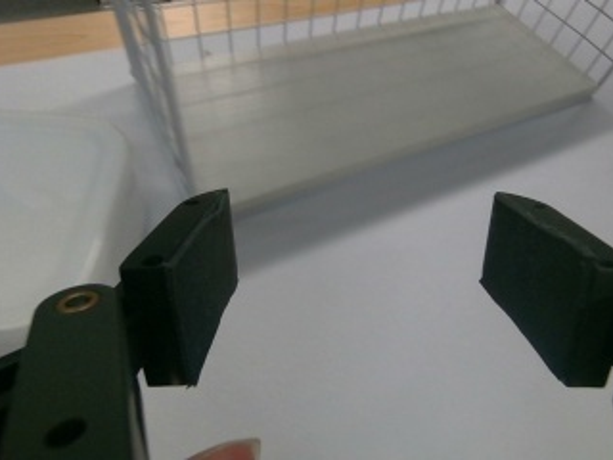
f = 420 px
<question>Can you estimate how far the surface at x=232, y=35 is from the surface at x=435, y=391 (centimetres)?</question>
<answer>34.5 centimetres</answer>
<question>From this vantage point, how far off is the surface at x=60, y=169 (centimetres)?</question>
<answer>23.2 centimetres</answer>
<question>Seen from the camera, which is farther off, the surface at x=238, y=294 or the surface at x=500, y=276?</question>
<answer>the surface at x=238, y=294</answer>
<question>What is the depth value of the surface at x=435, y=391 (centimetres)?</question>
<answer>22.6 centimetres</answer>
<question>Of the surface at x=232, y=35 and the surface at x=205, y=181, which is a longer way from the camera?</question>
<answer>the surface at x=232, y=35</answer>
